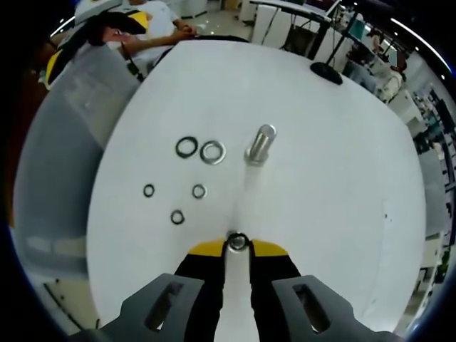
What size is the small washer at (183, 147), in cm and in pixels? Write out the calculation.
Real span ≈ 3.4 cm
Edge pixels: (176, 152), (197, 141)
Apparent span = √((197 - 176)² + (152 - 141)²) = 24 px
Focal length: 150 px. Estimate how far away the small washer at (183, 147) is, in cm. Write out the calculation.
Depth = focal length × real span / apparent span = 150 × 3.4 / 24 = 21.2 cm
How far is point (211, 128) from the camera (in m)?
0.219
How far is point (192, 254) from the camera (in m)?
0.082
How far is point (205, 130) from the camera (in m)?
0.218
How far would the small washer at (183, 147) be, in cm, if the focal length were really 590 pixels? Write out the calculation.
Depth = focal length × real span / apparent span = 590 × 3.4 / 24 = 83.6 cm
